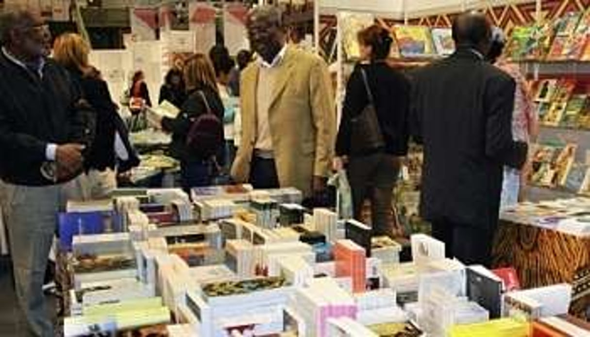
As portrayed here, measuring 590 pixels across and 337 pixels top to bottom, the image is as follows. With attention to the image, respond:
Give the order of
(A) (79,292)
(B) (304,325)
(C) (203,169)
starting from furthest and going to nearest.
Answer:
1. (C) (203,169)
2. (A) (79,292)
3. (B) (304,325)

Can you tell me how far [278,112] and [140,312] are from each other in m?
2.13

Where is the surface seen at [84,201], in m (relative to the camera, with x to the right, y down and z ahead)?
(-0.94, 0.15, 3.21)

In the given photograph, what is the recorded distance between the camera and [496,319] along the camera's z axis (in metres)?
1.55

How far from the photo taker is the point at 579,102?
455 centimetres

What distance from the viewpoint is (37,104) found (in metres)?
3.43

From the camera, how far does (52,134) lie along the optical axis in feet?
11.5

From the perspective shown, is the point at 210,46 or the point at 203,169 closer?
the point at 203,169

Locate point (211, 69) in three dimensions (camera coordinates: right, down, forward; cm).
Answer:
(-62, -73, 534)

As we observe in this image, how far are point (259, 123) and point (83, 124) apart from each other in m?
0.91

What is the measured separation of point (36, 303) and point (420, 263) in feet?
8.06

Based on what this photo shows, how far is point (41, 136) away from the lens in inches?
136

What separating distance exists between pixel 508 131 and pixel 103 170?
2.58 m

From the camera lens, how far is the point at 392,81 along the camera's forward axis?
4.36 meters

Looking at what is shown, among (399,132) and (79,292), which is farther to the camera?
(399,132)

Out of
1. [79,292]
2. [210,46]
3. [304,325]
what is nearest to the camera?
[304,325]

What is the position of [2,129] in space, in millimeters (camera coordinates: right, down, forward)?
(-1359, -181, 3336)

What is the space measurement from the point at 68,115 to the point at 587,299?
101 inches

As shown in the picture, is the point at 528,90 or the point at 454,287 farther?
the point at 528,90

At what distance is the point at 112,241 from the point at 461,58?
172cm

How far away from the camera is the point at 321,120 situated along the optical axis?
3.76 metres

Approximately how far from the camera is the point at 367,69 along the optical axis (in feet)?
14.3

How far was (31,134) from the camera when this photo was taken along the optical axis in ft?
11.2
